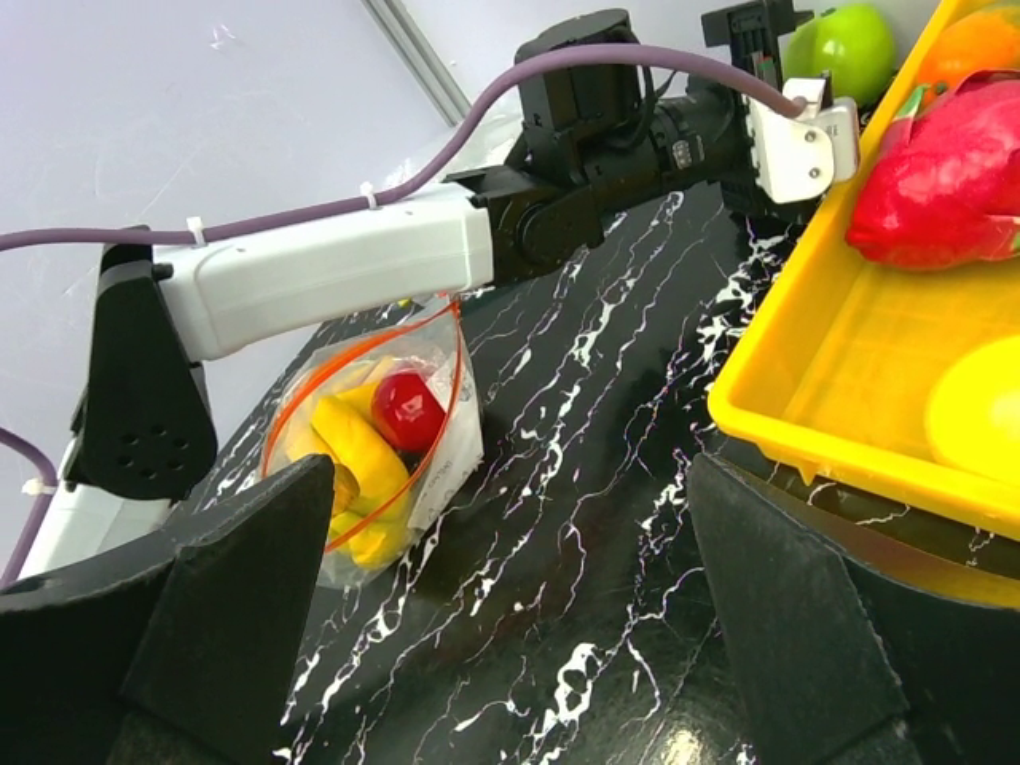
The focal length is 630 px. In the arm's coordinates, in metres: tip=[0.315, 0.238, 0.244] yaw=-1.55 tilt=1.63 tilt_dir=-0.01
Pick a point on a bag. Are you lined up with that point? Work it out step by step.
Bag: at (427, 462)
Where the gripper would land if lowered vertically: (761, 719)
Gap right in the picture: about -0.166 m
Gap up in the picture: about 0.174 m
Picture right, in the arm's axes = (cos(yaw), sin(yaw)) = (cos(-1.55), sin(-1.55)) = (0.021, -1.000)
Picture up, in the arm's axes = (-sin(yaw), cos(yaw)) = (1.000, 0.021)
Move = gap right * picture right + gap up * picture up = -0.166 * (0.021, -1.000) + 0.174 * (1.000, 0.021) = (0.171, 0.170) m
Goal = tip + move = (0.315, 0.238) + (0.171, 0.170) = (0.486, 0.408) m
Distance to move = sqrt(0.171^2 + 0.170^2) = 0.241 m
Lined up (within 0.02 m)? 0.241 >= 0.02, so no
